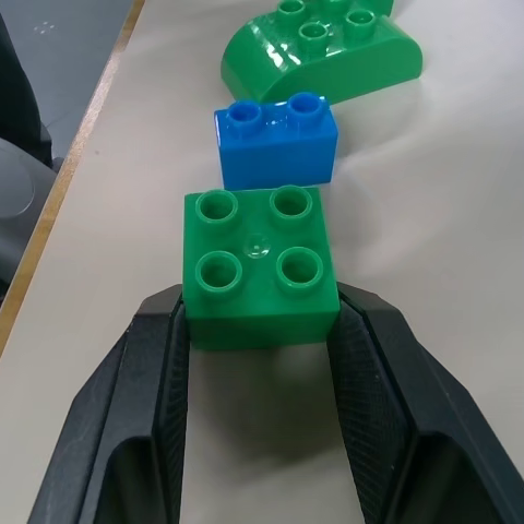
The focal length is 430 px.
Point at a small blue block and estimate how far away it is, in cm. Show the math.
Position in the image: (274, 139)
Edge pixels: (218, 148), (337, 135)
Size in the image = √((337 − 218)² + (148 − 135)²) = 120 px
Real size ≈ 3.1 cm
Distance = focal length × real size ÷ size in the image = 430 × 3.1 ÷ 120 = 11.1 cm
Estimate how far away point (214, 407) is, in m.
0.096
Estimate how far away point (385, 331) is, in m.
0.070
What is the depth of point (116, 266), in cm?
11.7
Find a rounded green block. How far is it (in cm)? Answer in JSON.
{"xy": [324, 49], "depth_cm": 12.9}
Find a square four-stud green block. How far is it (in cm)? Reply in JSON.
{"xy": [259, 269], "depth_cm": 8.6}
